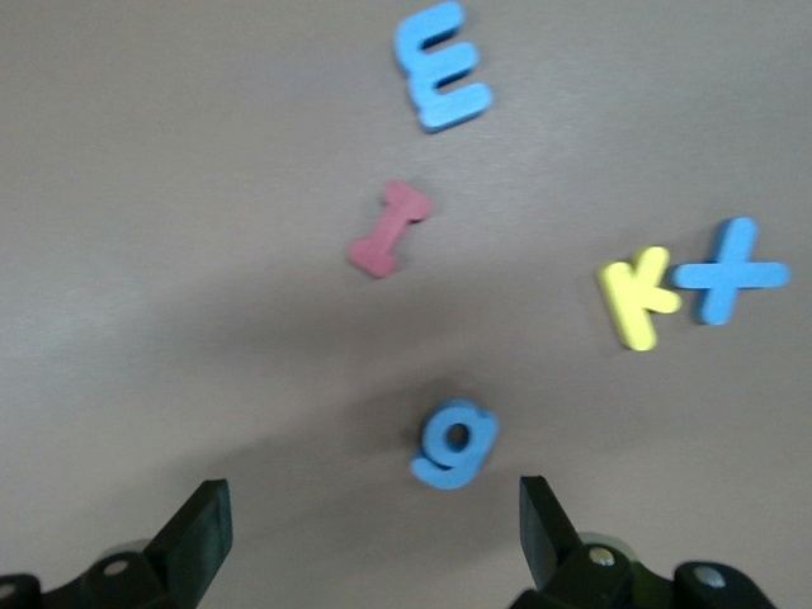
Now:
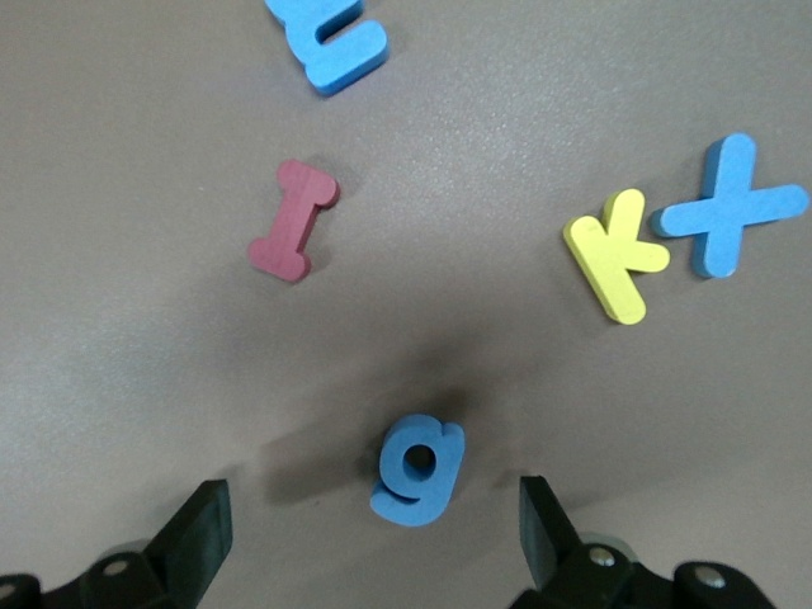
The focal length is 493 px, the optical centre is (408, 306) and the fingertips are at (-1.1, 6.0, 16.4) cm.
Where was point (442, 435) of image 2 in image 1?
[480, 417]
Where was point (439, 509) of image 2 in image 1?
[467, 477]
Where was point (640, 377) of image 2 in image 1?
[639, 394]
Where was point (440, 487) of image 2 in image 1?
[471, 460]
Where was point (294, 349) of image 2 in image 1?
[369, 332]
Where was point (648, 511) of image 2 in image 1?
[629, 500]
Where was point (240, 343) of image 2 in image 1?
[322, 320]
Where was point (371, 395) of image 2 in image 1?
[426, 378]
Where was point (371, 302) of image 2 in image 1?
[438, 303]
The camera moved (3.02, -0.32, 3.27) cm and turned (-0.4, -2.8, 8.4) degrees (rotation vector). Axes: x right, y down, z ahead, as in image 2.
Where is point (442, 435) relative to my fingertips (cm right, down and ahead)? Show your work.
In image 1: (480, 417)
Lens distortion: small
Without the rotation = (480, 417) rotated by (0.4, 2.8, -8.4) degrees = (520, 401)
Parallax in x = 520 - 442 = 78 px
Pixels from centre = 520 - 408 = 112 px
Depth = (focal length * move right - pixels from centre * move ahead) / parallax = (493 * 3.02 - 112 * 3.27) / 78 = (1488.86 - 366.24) / 78 = 1122.62 / 78 = 14.4 cm
Right of the camera = (x - centre x) * depth / focal length = (442 - 408) * 14.4 / 493 = 1.0 cm
Down from the camera = (y - centre y) * depth / focal length = (435 - 306) * 14.4 / 493 = 3.8 cm
From the fingertips = (right, down, depth) - fingertips = (1.0, 3.8, 14.4) - (-1.1, 6.0, 16.4) = (2.1, -2.2, -2.0) cm
Would the fingertips close on that exact spot? no
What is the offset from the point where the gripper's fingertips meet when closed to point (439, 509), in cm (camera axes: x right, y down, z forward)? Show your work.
In image 1: (467, 477)
Lens distortion: small
Without the rotation = (467, 477) rotated by (0.4, 2.8, -8.4) degrees = (516, 462)
Parallax in x = 516 - 439 = 77 px
Pixels from centre = 516 - 408 = 108 px
Depth = (focal length * move right - pixels from centre * move ahead) / parallax = (493 * 3.02 - 108 * 3.27) / 77 = (1488.86 - 353.16) / 77 = 1135.7 / 77 = 14.7 cm
Right of the camera = (x - centre x) * depth / focal length = (439 - 408) * 14.7 / 493 = 0.9 cm
Down from the camera = (y - centre y) * depth / focal length = (509 - 306) * 14.7 / 493 = 6.1 cm
From the fingertips = (right, down, depth) - fingertips = (0.9, 6.1, 14.7) - (-1.1, 6.0, 16.4) = (2.0, 0.1, -1.7) cm
Would the fingertips close on that exact spot? maybe
